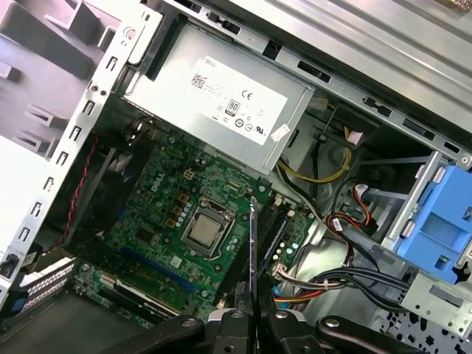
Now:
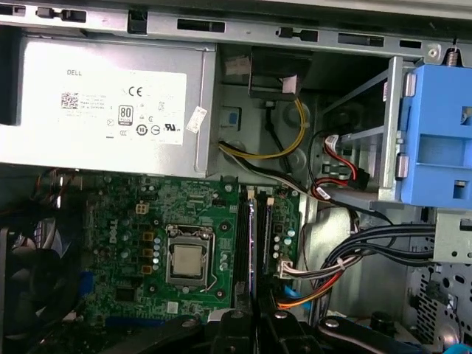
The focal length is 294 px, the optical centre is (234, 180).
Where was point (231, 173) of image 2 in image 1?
[268, 178]
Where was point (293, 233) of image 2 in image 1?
[296, 246]
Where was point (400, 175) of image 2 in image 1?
[404, 234]
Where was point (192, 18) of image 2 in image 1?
[310, 64]
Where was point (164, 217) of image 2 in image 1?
[201, 188]
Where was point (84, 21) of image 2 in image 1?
[236, 33]
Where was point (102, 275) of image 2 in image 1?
[133, 212]
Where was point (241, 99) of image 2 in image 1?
[303, 125]
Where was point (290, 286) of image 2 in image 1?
[276, 285]
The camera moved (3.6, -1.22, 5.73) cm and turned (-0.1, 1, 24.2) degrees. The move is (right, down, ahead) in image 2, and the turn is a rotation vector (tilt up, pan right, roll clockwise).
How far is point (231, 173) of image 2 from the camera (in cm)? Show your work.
In image 1: (268, 178)
Lens distortion: small
Without the rotation = (268, 178) rotated by (0.1, -1, -24.2) degrees = (259, 165)
Disparity in x = 259 - 231 = 28 px
Pixels from centre = 259 - 234 = 25 px
Depth = (focal length × move right - pixels from centre × move ahead) / disparity = (294 × 3.6 - 25 × 5.73) / 28 = (1058.4 - 143.25) / 28 = 915.15 / 28 = 32.7 cm
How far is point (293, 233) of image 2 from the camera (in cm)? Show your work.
In image 1: (296, 246)
Lens distortion: small
Without the rotation = (296, 246) rotated by (0.1, -1, -24.2) degrees = (312, 215)
Disparity in x = 312 - 293 = 19 px
Pixels from centre = 312 - 234 = 78 px
Depth = (focal length × move right - pixels from centre × move ahead) / disparity = (294 × 3.6 - 78 × 5.73) / 19 = (1058.4 - 446.94) / 19 = 611.46 / 19 = 32.2 cm
